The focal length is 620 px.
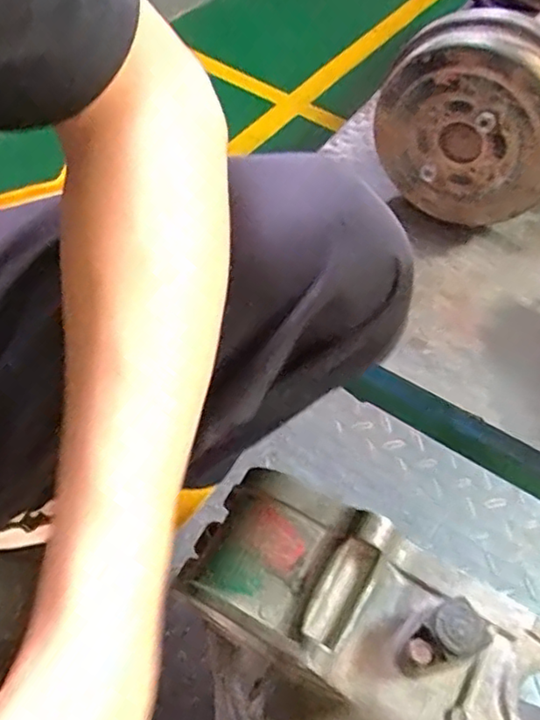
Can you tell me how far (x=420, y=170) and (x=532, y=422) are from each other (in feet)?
1.160

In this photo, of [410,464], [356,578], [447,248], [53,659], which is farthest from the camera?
[447,248]

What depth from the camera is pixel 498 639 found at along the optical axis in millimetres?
316

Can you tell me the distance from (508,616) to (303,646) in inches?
4.27

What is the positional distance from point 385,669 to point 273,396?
0.481 feet

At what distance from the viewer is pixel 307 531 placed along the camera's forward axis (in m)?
0.341

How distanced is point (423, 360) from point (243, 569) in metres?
0.464

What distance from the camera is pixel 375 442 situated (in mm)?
671

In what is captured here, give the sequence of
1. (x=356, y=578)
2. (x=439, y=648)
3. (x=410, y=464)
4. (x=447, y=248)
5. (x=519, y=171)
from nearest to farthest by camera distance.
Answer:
(x=439, y=648), (x=356, y=578), (x=410, y=464), (x=519, y=171), (x=447, y=248)

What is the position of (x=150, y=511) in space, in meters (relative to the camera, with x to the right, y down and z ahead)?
(-0.039, 0.050, 0.201)

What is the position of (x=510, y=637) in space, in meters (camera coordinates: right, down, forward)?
(0.121, 0.140, 0.318)

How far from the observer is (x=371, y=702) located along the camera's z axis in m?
0.305

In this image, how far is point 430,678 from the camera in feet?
1.007

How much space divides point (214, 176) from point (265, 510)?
184 millimetres

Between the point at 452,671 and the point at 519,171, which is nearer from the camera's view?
the point at 452,671

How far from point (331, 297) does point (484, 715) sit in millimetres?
215

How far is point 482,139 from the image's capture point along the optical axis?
0.747 m

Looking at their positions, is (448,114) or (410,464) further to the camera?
(448,114)

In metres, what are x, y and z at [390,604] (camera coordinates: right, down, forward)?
(0.063, 0.129, 0.329)

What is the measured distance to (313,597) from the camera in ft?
1.044

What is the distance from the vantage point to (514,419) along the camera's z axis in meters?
0.705

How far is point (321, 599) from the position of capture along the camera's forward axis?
1.041 feet

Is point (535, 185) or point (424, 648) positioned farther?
point (535, 185)
